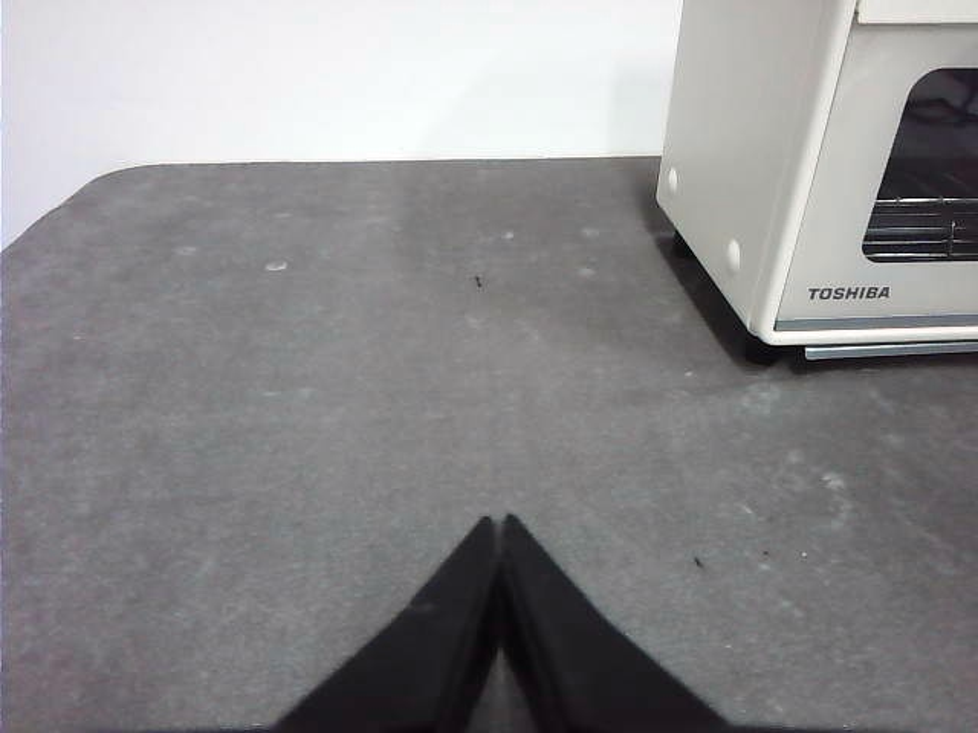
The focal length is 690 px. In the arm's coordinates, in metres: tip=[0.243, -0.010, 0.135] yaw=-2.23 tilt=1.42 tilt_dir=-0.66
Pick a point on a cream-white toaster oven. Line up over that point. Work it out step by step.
Cream-white toaster oven: at (819, 168)
Spot straight below the gripper: below the picture
Offset right in the picture ≈ 0.141 m
Offset up in the picture ≈ 0.221 m
Picture right, in the arm's axes = (cos(yaw), sin(yaw)) = (cos(-2.23), sin(-2.23)) = (-0.612, -0.790)
Picture up, in the arm's axes = (-sin(yaw), cos(yaw)) = (0.790, -0.612)
Move = offset right × picture right + offset up × picture up = 0.141 × (-0.612, -0.790) + 0.221 × (0.790, -0.612) = (0.088, -0.247) m
Goal = tip + move = (0.243, -0.010) + (0.088, -0.247) = (0.331, -0.257) m
Length of the move = √(0.088² + (-0.247)²) = 0.262 m
Lined up to begin with (within 0.02 m)? 0.262 ≥ 0.02, so no
